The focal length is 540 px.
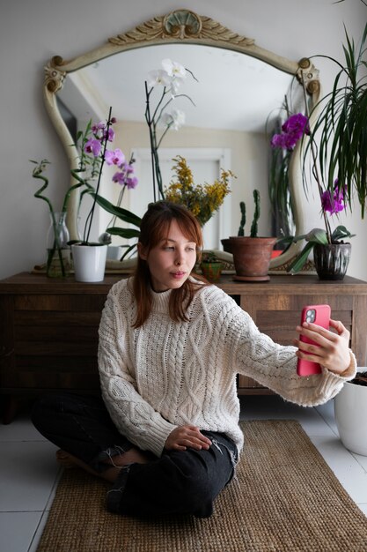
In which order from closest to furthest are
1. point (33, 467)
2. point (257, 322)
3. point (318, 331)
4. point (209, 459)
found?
1. point (318, 331)
2. point (209, 459)
3. point (33, 467)
4. point (257, 322)

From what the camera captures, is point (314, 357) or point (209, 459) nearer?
point (314, 357)

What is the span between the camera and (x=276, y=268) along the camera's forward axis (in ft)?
8.49

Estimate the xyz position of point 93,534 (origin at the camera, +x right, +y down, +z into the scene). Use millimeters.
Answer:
(-243, 699, 1451)

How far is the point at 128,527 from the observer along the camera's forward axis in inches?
58.5

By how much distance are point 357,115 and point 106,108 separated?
114 centimetres

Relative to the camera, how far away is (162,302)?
169 centimetres

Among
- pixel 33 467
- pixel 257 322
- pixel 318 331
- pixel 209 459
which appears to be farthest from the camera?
pixel 257 322

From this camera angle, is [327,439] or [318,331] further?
[327,439]

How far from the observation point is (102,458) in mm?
1655

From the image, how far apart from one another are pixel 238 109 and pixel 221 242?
630 mm

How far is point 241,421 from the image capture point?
226 cm

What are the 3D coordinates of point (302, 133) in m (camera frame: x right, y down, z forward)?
(0.54, -0.65, 2.45)

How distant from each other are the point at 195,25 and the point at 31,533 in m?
2.16

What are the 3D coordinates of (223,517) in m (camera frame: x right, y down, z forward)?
(0.12, 0.69, 1.53)

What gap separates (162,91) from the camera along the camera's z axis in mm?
2486

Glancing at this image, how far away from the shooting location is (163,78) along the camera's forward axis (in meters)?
2.46

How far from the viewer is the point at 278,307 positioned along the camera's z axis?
2.19 metres

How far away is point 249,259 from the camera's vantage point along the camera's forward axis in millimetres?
2270

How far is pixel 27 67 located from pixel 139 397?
1723mm

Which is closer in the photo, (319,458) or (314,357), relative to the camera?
(314,357)

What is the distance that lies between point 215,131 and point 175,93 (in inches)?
9.9

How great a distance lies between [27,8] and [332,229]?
1.79 meters
